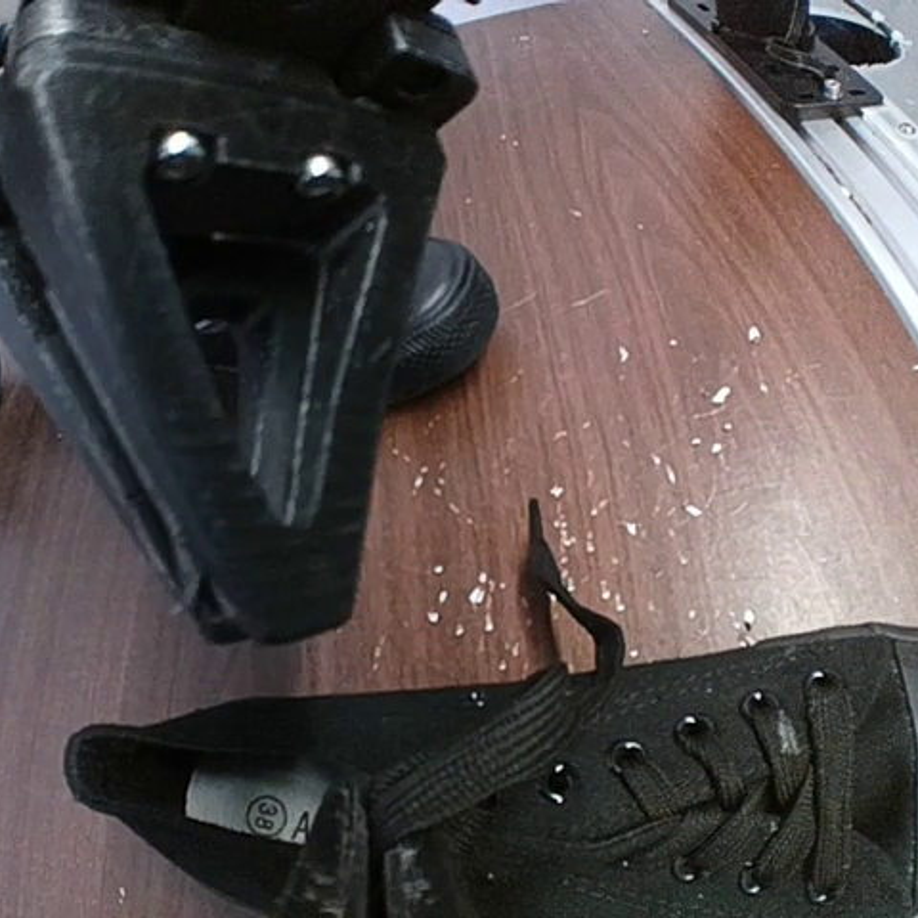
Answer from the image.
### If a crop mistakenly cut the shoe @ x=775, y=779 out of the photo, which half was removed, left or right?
right

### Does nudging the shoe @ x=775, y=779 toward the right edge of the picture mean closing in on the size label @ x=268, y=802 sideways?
no

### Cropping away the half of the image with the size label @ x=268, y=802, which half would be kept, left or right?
right

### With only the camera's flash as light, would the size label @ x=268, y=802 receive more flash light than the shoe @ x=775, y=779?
no

